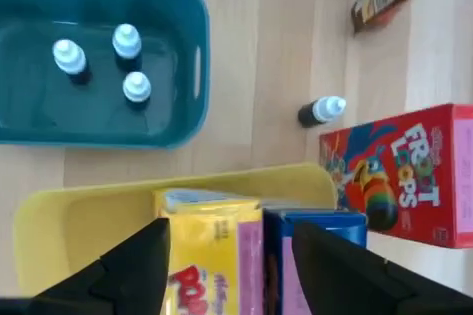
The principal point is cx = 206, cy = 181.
Output the position of the small white bottle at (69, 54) relative to the camera: x, y, z in inches, axes x right, y down, z forward. (-3.2, -3.0, 7.7)
